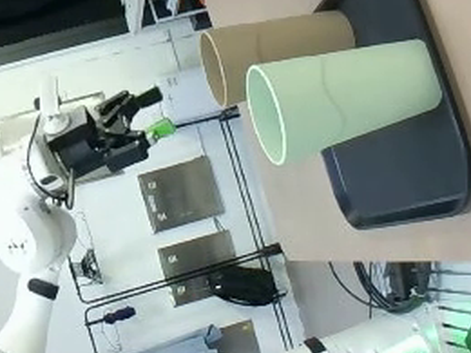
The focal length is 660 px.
the mint cup at (312, 104) width estimate (centimetres) = 7.0
the mint cup at (312, 104) camera depth (centimetres) = 51.1
length estimate for the mint cup at (312, 104) (centimetres) = 17.0
